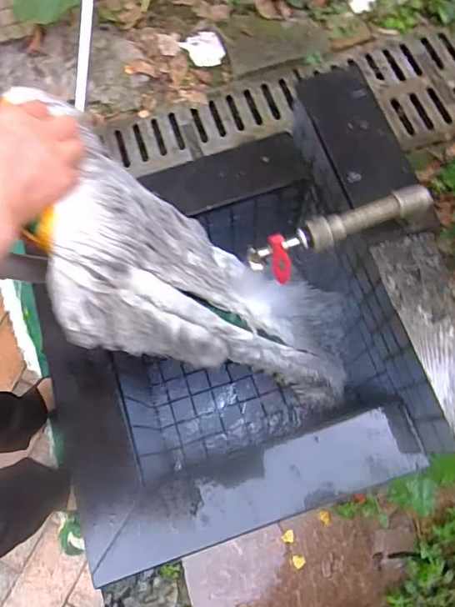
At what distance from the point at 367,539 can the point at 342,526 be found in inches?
2.26

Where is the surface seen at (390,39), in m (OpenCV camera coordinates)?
(0.459, -0.743, 1.308)

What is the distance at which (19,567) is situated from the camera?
0.982 metres

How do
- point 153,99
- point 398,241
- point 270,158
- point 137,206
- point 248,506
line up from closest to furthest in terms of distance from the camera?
point 137,206 → point 398,241 → point 270,158 → point 248,506 → point 153,99

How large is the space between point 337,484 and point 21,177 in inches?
33.78

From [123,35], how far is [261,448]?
1184 millimetres

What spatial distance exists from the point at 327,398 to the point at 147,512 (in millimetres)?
472

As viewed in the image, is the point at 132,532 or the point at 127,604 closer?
the point at 132,532

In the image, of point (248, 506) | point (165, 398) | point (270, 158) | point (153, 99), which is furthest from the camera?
point (153, 99)

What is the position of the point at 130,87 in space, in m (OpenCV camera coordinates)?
(-0.269, -0.598, 1.287)

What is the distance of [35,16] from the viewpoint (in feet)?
4.112

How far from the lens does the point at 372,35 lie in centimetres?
131.6

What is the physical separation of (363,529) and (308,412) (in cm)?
26.9

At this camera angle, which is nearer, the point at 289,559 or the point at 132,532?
the point at 132,532

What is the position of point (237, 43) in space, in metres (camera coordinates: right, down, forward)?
(0.026, -0.711, 1.271)

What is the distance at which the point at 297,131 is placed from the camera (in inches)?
33.10

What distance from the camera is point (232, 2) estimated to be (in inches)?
51.66

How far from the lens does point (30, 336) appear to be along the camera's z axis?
1074mm

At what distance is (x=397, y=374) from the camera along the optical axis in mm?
718

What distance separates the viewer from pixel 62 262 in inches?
13.80

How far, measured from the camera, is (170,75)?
4.286ft

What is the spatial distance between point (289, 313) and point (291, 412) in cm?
31.6

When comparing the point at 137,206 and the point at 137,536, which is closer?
the point at 137,206
